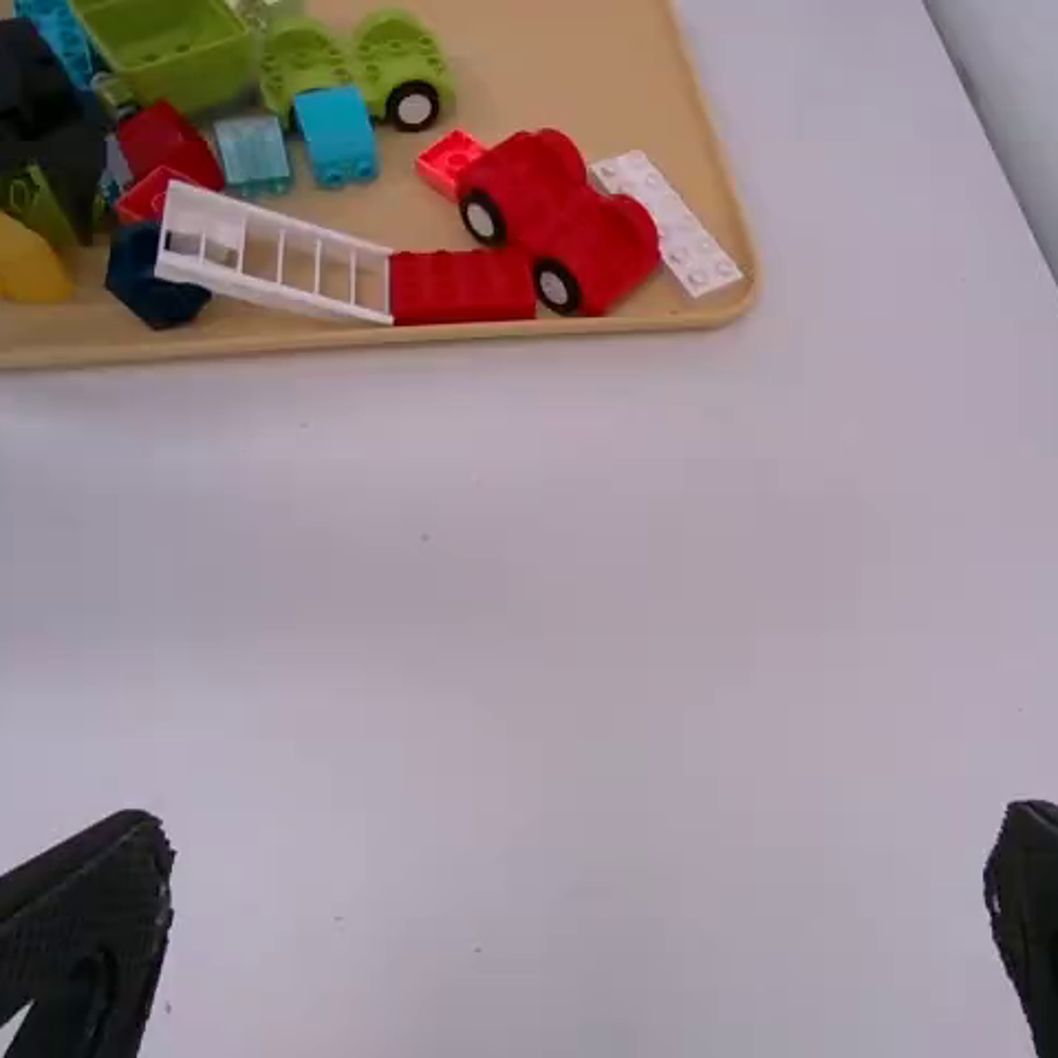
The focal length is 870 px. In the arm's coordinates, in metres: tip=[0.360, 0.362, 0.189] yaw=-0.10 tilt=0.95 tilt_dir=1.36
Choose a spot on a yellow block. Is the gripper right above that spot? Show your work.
Yellow block: at (1, 247)
Spot straight below the gripper: (497, 951)
Offset right in the image ≈ -0.217 m
Offset up in the image ≈ 0.262 m
Image right, in the arm's axes = (cos(yaw), sin(yaw)) = (cos(-0.10), sin(-0.10)) = (0.995, -0.100)
Image up, in the arm's axes = (-sin(yaw), cos(yaw)) = (0.100, 0.995)
Move = offset right × image right + offset up × image up = -0.217 × (0.995, -0.100) + 0.262 × (0.100, 0.995) = (-0.190, 0.282) m
Target = tip + move = (0.360, 0.362) + (-0.190, 0.282) = (0.170, 0.644) m
Distance to move = √((-0.190)² + 0.282²) = 0.340 m
Lined up (within 0.02 m)? 0.340 ≥ 0.02, so no
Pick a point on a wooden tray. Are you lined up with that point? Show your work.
Wooden tray: at (721, 221)
Spot straight below the gripper: (497, 951)
Offset right in the image ≈ 0.103 m
Offset up in the image ≈ 0.342 m
Image right, in the arm's axes = (cos(yaw), sin(yaw)) = (cos(-0.10), sin(-0.10)) = (0.995, -0.100)
Image up, in the arm's axes = (-sin(yaw), cos(yaw)) = (0.100, 0.995)
Move = offset right × image right + offset up × image up = 0.103 × (0.995, -0.100) + 0.342 × (0.100, 0.995) = (0.137, 0.330) m
Target = tip + move = (0.360, 0.362) + (0.137, 0.330) = (0.497, 0.692) m
Distance to move = √(0.137² + 0.330²) = 0.357 m
Lined up (within 0.02 m)? 0.357 ≥ 0.02, so no
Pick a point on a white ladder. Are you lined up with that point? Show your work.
White ladder: at (281, 256)
Spot straight below the gripper: (497, 951)
Offset right in the image ≈ -0.107 m
Offset up in the image ≈ 0.276 m
Image right, in the arm's axes = (cos(yaw), sin(yaw)) = (cos(-0.10), sin(-0.10)) = (0.995, -0.100)
Image up, in the arm's axes = (-sin(yaw), cos(yaw)) = (0.100, 0.995)
Move = offset right × image right + offset up × image up = -0.107 × (0.995, -0.100) + 0.276 × (0.100, 0.995) = (-0.079, 0.285) m
Target = tip + move = (0.360, 0.362) + (-0.079, 0.285) = (0.281, 0.647) m
Distance to move = √((-0.079)² + 0.285²) = 0.296 m
Lined up (within 0.02 m)? 0.296 ≥ 0.02, so no
